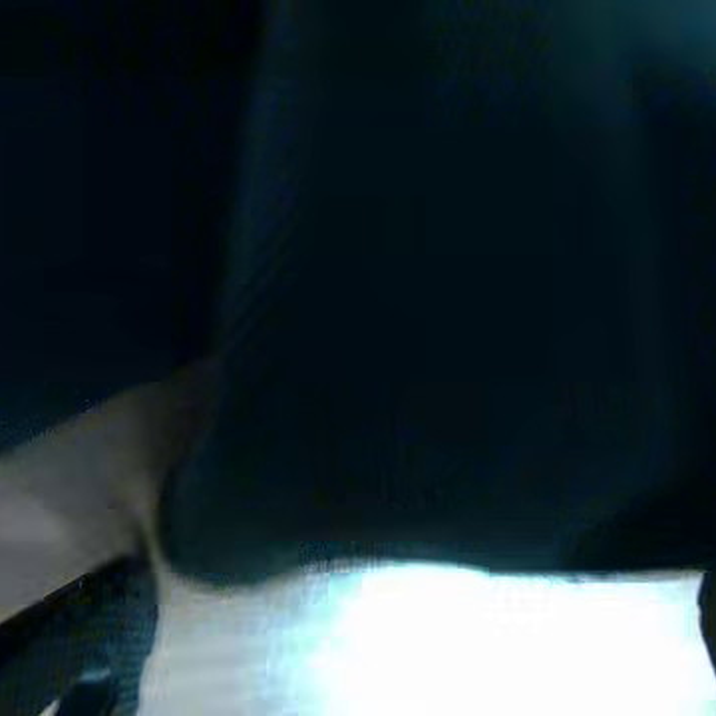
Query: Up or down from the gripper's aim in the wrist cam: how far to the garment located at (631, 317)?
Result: up: 3.6 cm
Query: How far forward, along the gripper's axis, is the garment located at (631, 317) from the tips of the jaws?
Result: 1.6 cm
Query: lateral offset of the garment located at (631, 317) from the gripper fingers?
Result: right: 3.0 cm
